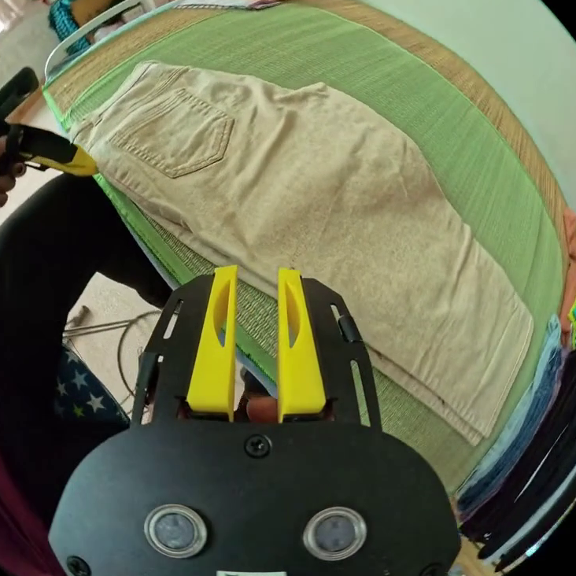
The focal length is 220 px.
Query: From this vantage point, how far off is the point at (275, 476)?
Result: 40 millimeters
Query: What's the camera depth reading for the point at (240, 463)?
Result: 42 millimeters
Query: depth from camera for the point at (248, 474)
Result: 40 millimeters
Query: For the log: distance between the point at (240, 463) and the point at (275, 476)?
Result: 9 millimeters
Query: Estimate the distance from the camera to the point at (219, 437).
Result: 46 millimeters
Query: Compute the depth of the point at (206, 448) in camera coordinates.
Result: 43 millimeters
